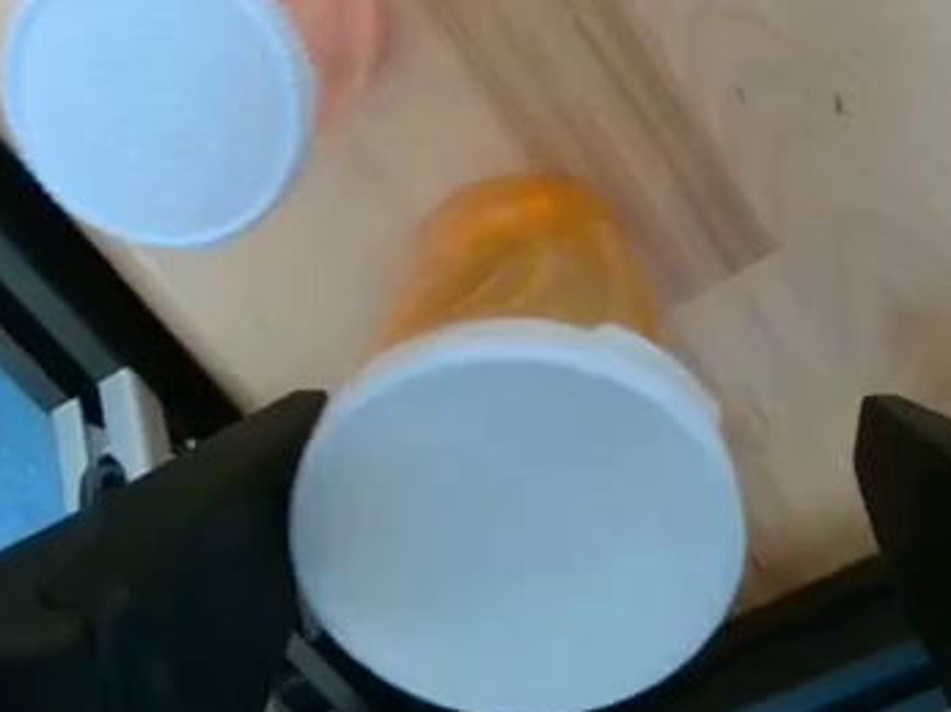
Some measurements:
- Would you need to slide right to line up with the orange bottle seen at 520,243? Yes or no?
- No.
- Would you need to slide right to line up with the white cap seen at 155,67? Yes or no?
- No.
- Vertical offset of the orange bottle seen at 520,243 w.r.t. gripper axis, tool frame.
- 1.6 centimeters up.
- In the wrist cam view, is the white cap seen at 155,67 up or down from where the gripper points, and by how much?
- 4.5 centimeters up.
